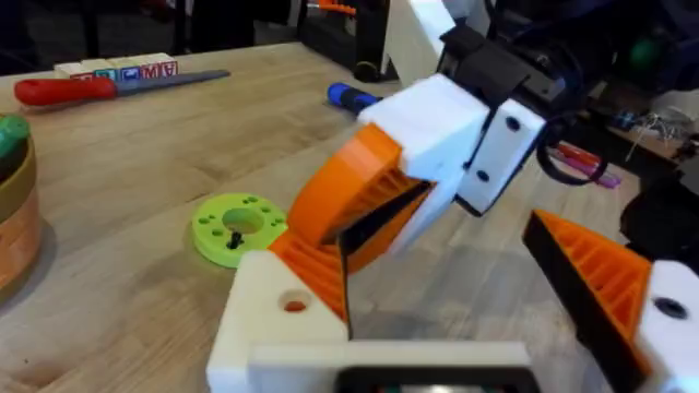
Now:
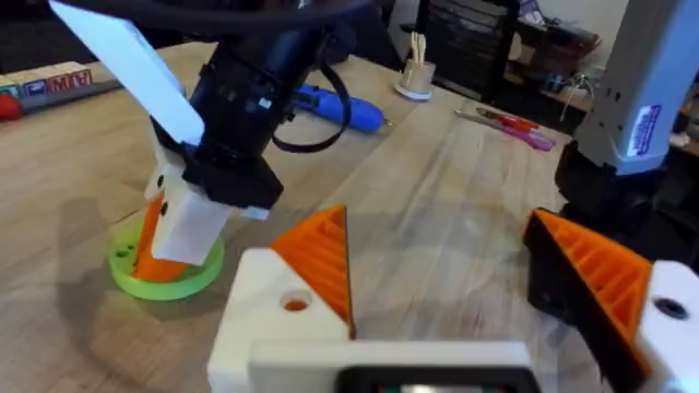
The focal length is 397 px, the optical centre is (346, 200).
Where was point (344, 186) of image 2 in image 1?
hidden
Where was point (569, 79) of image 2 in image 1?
[640, 118]
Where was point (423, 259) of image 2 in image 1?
[470, 278]
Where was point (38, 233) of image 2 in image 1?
[120, 202]
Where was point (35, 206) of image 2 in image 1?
[119, 178]
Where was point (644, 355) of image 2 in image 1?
on the gripper
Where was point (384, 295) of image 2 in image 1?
[429, 307]
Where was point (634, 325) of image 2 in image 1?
on the gripper
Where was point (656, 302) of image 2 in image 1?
on the gripper
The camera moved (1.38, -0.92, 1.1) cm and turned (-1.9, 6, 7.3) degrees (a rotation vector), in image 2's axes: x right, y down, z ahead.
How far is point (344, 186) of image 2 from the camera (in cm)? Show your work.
In image 1: hidden, so can't triangulate
Estimated depth ≈ 50.5 cm
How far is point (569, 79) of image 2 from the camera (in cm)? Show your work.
In image 1: (640, 118)
Lens distortion: small
With the camera's turn undone = (640, 118) rotated by (1.9, -6, -7.3) degrees = (570, 78)
Shift in x = 570 − 569 = 1 px, too small to triangulate
Estimated depth ≈ 183.9 cm
